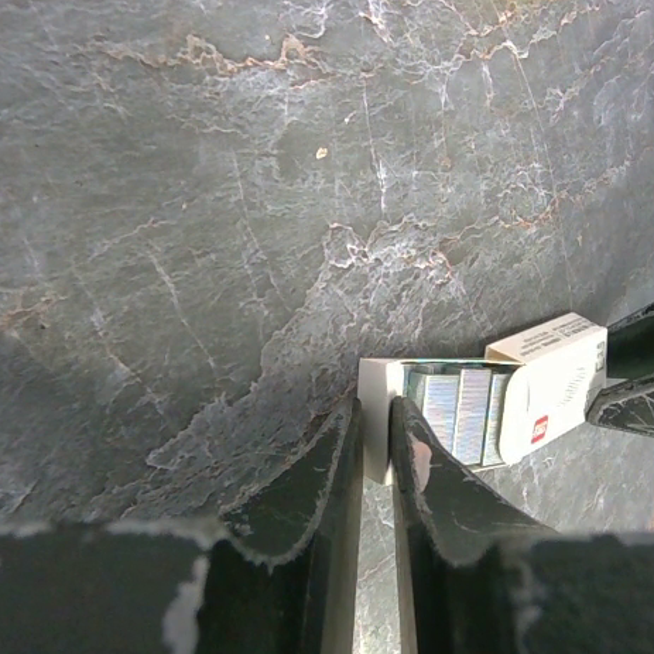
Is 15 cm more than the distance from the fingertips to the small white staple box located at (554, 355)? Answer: Yes.
